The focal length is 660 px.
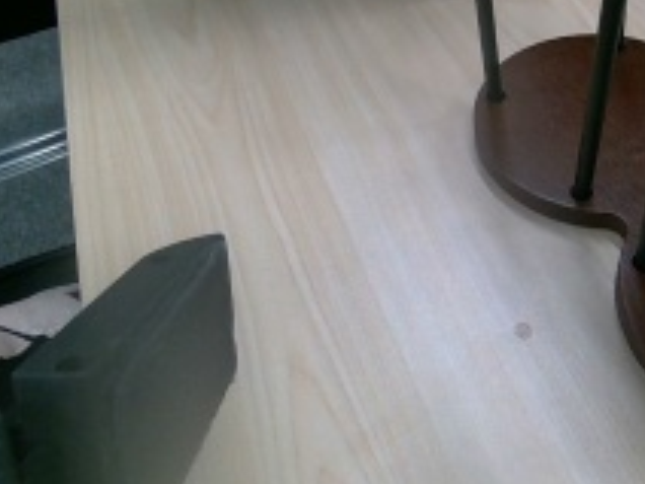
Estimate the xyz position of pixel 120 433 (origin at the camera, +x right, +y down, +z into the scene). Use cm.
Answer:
(-2.0, 1.9, 7.0)

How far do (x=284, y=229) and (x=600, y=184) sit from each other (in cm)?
12.9

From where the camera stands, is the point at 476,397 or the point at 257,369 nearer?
the point at 476,397

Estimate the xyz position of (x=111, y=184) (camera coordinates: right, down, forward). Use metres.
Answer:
(-0.095, -0.027, 0.321)

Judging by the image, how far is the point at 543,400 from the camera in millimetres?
211

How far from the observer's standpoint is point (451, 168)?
27.9 cm

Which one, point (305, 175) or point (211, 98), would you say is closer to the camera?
point (305, 175)

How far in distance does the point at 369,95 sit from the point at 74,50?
0.594ft

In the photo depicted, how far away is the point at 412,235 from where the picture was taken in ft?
0.86

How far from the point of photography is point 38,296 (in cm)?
40.9

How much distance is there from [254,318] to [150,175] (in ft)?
0.33

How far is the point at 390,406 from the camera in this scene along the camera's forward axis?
0.734 ft

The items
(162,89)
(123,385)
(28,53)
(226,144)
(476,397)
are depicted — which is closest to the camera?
(123,385)

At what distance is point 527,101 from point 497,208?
5.3 centimetres

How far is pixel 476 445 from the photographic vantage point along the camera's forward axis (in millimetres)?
208

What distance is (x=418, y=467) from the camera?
21.0 centimetres

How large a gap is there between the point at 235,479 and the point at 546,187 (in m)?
0.15

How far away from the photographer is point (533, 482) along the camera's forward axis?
197mm

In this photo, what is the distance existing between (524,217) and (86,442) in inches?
8.49

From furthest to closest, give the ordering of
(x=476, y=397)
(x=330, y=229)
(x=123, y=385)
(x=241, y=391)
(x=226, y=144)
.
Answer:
(x=226, y=144)
(x=330, y=229)
(x=241, y=391)
(x=476, y=397)
(x=123, y=385)

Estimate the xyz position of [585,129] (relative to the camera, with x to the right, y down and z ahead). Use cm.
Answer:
(8.9, -3.8, 21.4)

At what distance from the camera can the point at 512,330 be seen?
9.00 inches

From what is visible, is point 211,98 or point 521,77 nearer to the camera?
point 521,77
